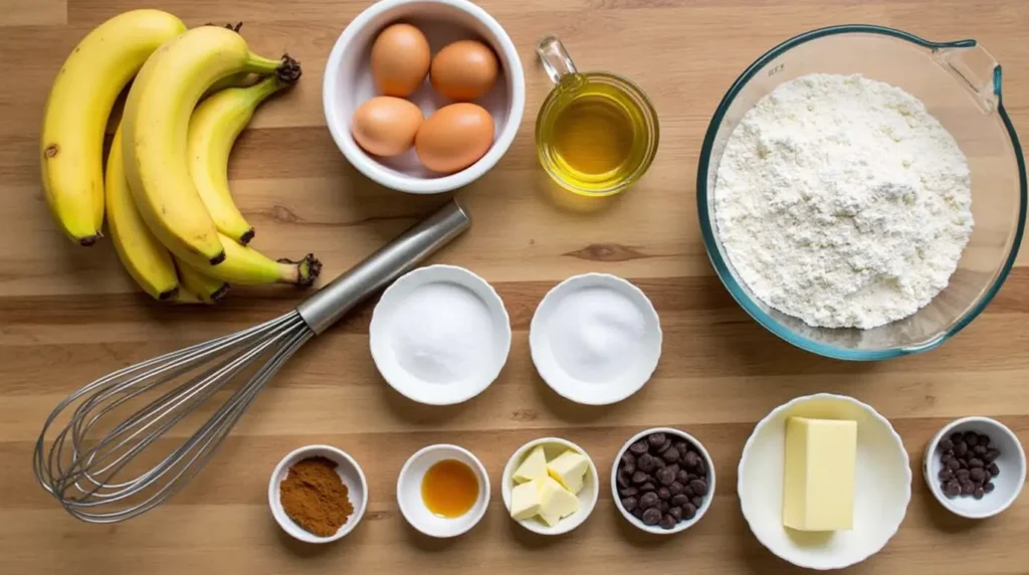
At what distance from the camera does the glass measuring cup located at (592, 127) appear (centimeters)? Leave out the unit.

76.8

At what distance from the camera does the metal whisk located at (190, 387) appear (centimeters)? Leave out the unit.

76.1

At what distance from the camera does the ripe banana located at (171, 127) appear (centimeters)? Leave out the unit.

70.7

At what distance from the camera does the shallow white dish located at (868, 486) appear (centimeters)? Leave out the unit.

77.1

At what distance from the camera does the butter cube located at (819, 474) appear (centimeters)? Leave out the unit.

74.2

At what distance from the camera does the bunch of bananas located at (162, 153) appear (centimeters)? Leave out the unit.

69.8

